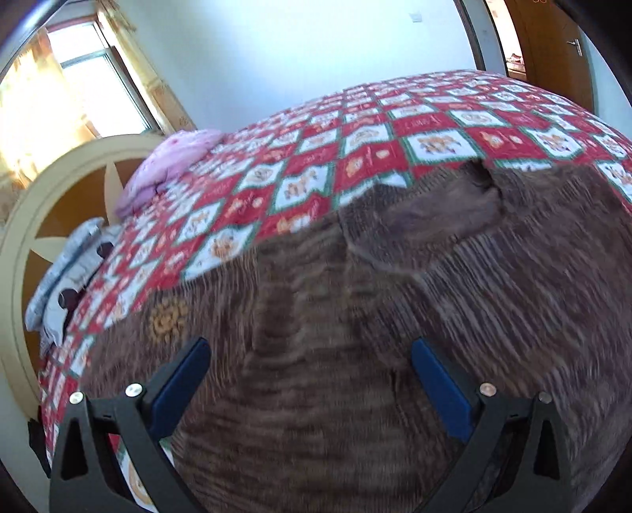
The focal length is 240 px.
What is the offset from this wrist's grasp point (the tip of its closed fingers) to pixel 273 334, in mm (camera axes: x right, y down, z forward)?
(-22, 6, 16)

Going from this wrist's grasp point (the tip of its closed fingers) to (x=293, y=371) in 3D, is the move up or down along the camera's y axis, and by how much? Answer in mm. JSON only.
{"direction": "down", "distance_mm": 21}

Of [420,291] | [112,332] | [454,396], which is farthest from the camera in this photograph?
[112,332]

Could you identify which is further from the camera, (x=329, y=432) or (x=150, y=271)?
(x=150, y=271)

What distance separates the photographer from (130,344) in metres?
0.203

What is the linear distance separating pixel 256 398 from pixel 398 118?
434 millimetres

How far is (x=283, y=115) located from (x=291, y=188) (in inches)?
31.80

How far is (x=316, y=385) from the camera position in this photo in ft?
0.358

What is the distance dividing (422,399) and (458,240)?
92 millimetres

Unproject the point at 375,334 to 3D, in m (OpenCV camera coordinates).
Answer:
(0.033, 0.032, 0.113)

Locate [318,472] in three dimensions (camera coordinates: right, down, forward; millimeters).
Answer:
(4, 89, 77)

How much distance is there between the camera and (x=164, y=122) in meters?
1.193

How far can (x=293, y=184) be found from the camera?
315mm

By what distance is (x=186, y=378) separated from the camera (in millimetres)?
80

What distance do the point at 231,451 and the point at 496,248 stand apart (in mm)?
185

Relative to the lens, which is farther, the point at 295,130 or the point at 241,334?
the point at 295,130

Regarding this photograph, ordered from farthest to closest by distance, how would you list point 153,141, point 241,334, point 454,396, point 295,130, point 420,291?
point 153,141 > point 295,130 > point 241,334 > point 420,291 > point 454,396

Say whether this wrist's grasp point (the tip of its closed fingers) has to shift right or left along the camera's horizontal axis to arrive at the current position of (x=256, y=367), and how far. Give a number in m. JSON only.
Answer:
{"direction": "left", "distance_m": 0.031}

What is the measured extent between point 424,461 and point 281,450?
6.8cm

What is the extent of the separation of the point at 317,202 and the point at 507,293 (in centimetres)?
20.4

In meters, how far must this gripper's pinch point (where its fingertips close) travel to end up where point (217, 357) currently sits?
0.074

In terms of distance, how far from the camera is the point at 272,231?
0.256m

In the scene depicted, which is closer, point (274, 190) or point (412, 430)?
point (412, 430)

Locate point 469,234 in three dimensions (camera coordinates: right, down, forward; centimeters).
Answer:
(9.6, -2.0, 12.0)

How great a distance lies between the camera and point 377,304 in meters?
0.123

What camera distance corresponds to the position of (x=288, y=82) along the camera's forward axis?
58.10 inches

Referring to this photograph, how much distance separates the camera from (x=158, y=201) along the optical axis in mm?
720
